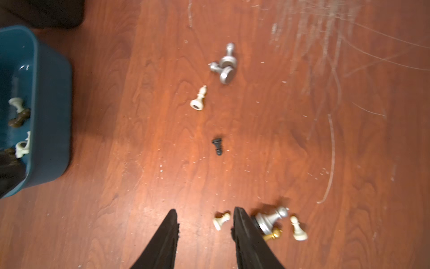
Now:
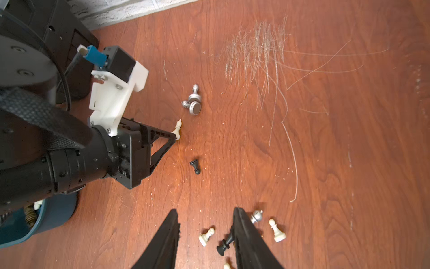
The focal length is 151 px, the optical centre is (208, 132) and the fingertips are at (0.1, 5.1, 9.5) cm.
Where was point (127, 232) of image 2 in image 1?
[131, 200]
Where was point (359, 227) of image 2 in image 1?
[381, 239]
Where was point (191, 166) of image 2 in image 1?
[212, 145]
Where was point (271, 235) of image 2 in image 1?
[290, 231]
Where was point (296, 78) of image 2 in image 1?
[360, 64]
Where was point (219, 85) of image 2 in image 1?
[260, 51]
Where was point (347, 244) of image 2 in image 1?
[364, 251]
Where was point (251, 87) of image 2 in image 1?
[300, 63]
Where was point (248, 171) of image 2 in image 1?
[277, 163]
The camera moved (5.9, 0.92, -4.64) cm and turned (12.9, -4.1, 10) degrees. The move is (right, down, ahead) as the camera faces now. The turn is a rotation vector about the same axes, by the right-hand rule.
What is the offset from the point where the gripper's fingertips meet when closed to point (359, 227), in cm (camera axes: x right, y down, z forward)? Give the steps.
In image 1: (381, 239)
Lens distortion: small
Without the rotation = (381, 239) rotated by (-12.9, 4.1, -10) degrees = (475, 270)
Parallax in x = 475 - 359 = 116 px
Pixels from centre = 475 - 208 = 267 px
Depth = (focal length × move right - pixels from centre × move ahead) / parallax = (151 × 5.9 - 267 × (-4.64)) / 116 = (890.9 - (-1238.88)) / 116 = 2129.78 / 116 = 18.4 cm
Right of the camera ≈ 18.6 cm
Down from the camera ≈ 10.9 cm
From the fingertips = (right, down, depth) - fingertips = (18.6, 10.9, 18.4) - (0.1, 5.1, 9.5) = (18.5, 5.8, 8.9) cm
Is that point where the fingertips would close? no
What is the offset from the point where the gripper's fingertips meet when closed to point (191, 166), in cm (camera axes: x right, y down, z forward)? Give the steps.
In image 1: (212, 145)
Lens distortion: small
Without the rotation = (212, 145) rotated by (-12.9, 4.1, -10) degrees = (229, 179)
Parallax in x = 229 - 191 = 38 px
Pixels from centre = 229 - 208 = 21 px
Depth = (focal length × move right - pixels from centre × move ahead) / parallax = (151 × 5.9 - 21 × (-4.64)) / 38 = (890.9 - (-97.44)) / 38 = 988.34 / 38 = 26.0 cm
Right of the camera ≈ -2.9 cm
Down from the camera ≈ 5.5 cm
From the fingertips = (right, down, depth) - fingertips = (-2.9, 5.5, 26.0) - (0.1, 5.1, 9.5) = (-3.0, 0.4, 16.5) cm
Is that point where the fingertips would close? no
